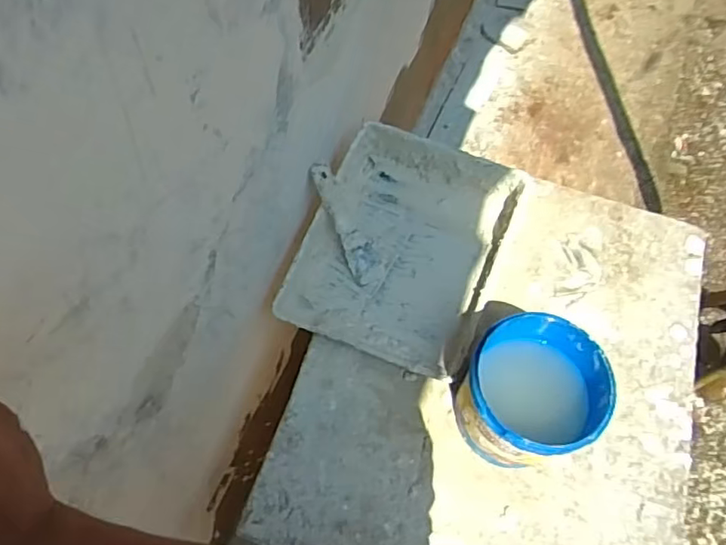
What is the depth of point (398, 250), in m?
0.877
